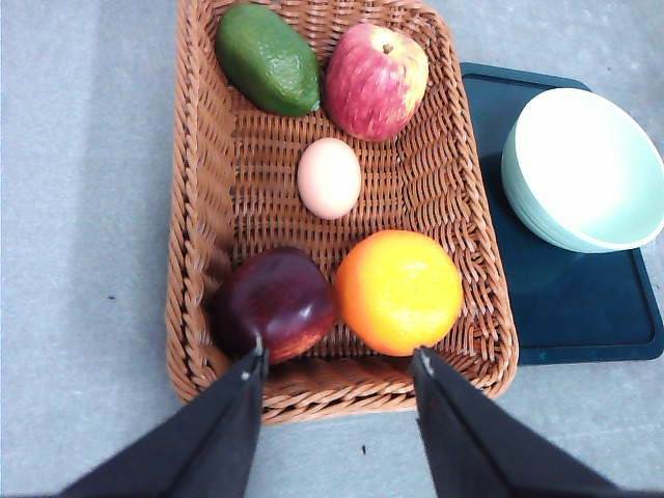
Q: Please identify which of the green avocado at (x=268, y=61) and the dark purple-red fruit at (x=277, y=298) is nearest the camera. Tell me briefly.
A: The closer one is the dark purple-red fruit.
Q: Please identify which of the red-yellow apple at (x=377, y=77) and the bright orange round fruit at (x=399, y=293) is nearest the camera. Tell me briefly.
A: The closer one is the bright orange round fruit.
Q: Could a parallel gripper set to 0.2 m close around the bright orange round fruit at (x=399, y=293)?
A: Yes
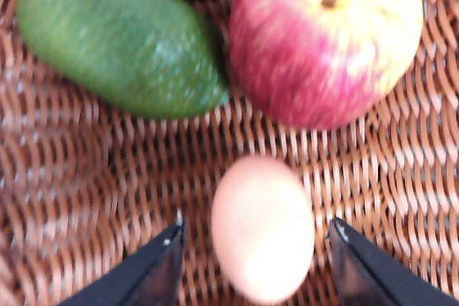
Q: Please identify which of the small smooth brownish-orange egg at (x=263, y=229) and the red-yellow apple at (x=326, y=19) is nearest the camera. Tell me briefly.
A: The closer one is the red-yellow apple.
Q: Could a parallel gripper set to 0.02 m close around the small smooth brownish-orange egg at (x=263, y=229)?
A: No
